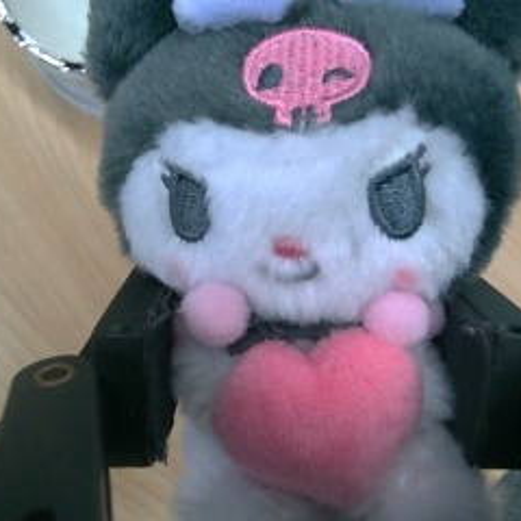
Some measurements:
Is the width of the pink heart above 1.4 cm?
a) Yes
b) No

a

